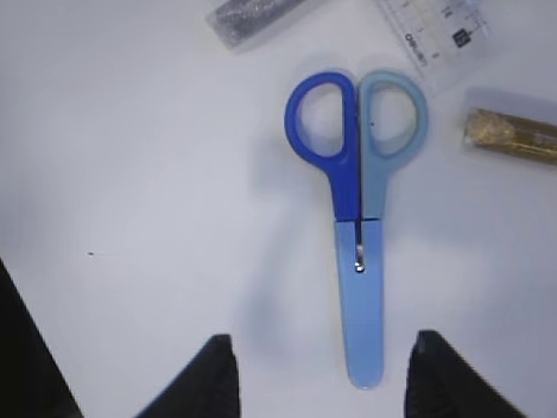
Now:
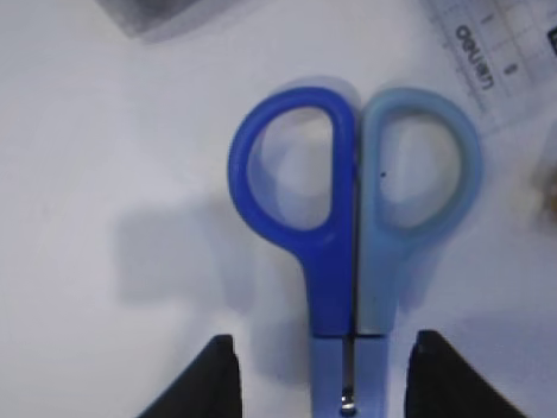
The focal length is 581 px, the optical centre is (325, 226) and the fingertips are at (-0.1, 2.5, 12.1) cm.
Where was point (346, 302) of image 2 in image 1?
[355, 199]
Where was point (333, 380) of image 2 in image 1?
[349, 246]
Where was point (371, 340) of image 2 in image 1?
[371, 221]
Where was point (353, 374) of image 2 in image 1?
[362, 245]
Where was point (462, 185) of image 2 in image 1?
[418, 127]
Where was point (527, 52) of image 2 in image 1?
[443, 46]
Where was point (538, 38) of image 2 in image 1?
[448, 39]
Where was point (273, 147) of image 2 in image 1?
[308, 109]
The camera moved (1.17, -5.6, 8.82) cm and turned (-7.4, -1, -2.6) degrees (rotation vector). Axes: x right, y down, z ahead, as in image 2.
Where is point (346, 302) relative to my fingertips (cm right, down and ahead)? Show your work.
In image 1: (355, 199)
Lens distortion: small
Corrected for the turn = (355, 199) rotated by (7.4, 1, 2.6) degrees = (369, 125)
Shift in y = 125 − 302 = -177 px
Pixels from centre = 125 − 226 = -101 px
Depth = (focal length × move down − pixels from centre × move ahead) ÷ shift = (581 × (-5.6) − (-101) × 8.82) ÷ (-177) = (-3253.6 − (-890.82)) ÷ (-177) = -2362.78 ÷ (-177) = 13.3 cm
Right of the camera = (x − centre x) × depth ÷ focal length = (346 − 325) × 13.3 ÷ 581 = 0.5 cm
Down from the camera = (y − centre y) × depth ÷ focal length = (302 − 226) × 13.3 ÷ 581 = 1.7 cm
Offset = (right, down, depth) − fingertips = (0.5, 1.7, 13.3) − (-0.1, 2.5, 12.1) = (0.6, -0.8, 1.2) cm
Would the fingertips close on that exact spot? maybe
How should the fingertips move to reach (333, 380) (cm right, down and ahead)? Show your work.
In image 1: (349, 246)
Lens distortion: small
Corrected for the turn = (349, 246) rotated by (7.4, 1, 2.6) degrees = (360, 172)
Shift in y = 172 − 380 = -208 px
Pixels from centre = 172 − 226 = -54 px
Depth = (focal length × move down − pixels from centre × move ahead) ÷ shift = (581 × (-5.6) − (-54) × 8.82) ÷ (-208) = (-3253.6 − (-476.28)) ÷ (-208) = -2777.32 ÷ (-208) = 13.4 cm
Right of the camera = (x − centre x) × depth ÷ focal length = (333 − 325) × 13.4 ÷ 581 = 0.2 cm
Down from the camera = (y − centre y) × depth ÷ focal length = (380 − 226) × 13.4 ÷ 581 = 3.6 cm
Offset = (right, down, depth) − fingertips = (0.2, 3.6, 13.4) − (-0.1, 2.5, 12.1) = (0.3, 1.1, 1.3) cm
Would the fingertips close on that exact spot? maybe
